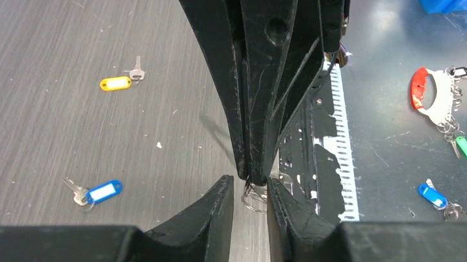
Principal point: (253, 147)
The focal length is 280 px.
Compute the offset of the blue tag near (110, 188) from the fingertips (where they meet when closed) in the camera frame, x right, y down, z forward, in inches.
(-7.8, 1.6, 9.6)
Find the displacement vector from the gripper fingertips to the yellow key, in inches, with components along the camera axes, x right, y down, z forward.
(-8.6, -5.0, 12.5)
